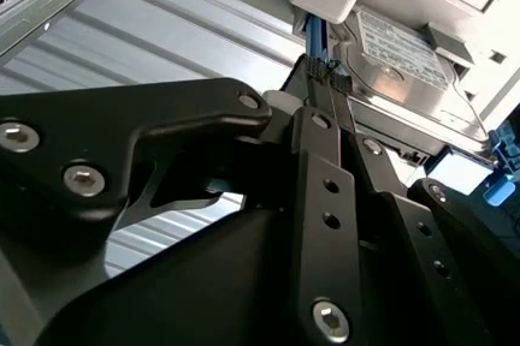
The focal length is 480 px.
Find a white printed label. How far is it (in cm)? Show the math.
Pixel: (396, 47)
Edge pixels: (360, 29), (442, 69)
Size in the image = sqrt((442 - 360)**2 + (69 - 29)**2) = 91 px
Actual size ~ 5.9 cm
Depth = focal length * actual size / size in the image = 480 * 5.9 / 91 = 31.1 cm
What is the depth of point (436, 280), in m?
0.081
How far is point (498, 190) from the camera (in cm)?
23.6
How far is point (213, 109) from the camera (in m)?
0.104
